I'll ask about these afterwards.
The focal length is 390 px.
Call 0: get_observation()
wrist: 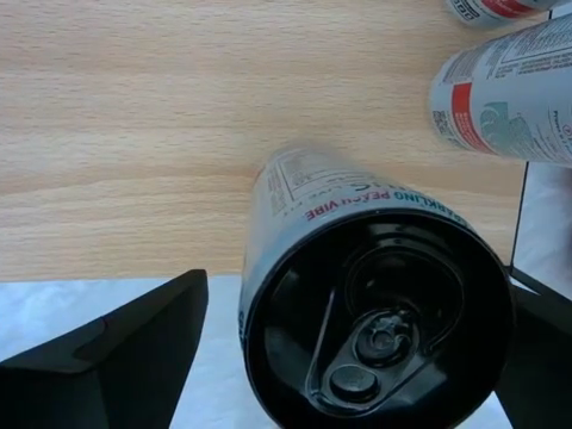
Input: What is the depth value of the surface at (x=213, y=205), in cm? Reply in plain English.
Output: That's 22.2 cm.
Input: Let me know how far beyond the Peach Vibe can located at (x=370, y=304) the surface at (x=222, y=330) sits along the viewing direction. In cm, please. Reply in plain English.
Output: 20.5 cm farther.
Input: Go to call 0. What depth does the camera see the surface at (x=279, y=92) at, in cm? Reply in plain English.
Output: I'd estimate 20.9 cm.
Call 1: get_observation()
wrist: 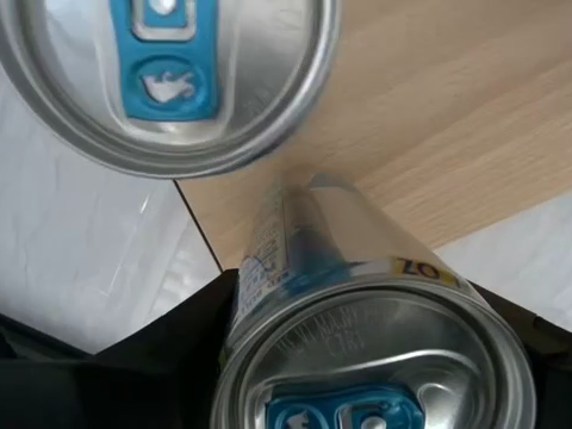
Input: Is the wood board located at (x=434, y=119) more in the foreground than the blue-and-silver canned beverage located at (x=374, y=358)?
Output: nope
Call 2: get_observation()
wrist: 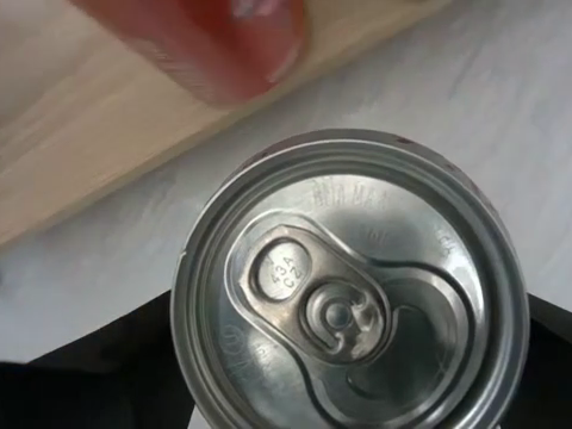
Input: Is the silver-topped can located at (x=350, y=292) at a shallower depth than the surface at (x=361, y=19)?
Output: yep
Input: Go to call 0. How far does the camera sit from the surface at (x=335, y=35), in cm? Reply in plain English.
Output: It's 20.4 cm away.
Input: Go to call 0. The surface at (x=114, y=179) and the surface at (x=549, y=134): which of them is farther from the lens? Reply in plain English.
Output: The surface at (x=114, y=179), by depth.
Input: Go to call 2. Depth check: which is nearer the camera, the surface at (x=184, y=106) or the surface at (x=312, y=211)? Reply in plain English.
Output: Closer: the surface at (x=312, y=211)
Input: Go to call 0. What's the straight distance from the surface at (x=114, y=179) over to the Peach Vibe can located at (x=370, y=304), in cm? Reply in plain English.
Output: roughly 17.5 cm
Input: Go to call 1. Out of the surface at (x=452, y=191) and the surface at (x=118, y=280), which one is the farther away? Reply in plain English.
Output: The surface at (x=118, y=280), by depth.
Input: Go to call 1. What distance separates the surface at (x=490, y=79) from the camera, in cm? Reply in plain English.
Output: The camera is 18.0 cm from the surface at (x=490, y=79).
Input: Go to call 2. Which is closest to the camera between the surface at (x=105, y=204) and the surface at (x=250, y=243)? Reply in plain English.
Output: The surface at (x=250, y=243) is nearer the lens.
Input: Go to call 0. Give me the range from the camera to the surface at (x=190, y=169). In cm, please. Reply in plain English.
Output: Depth: 21.6 cm.
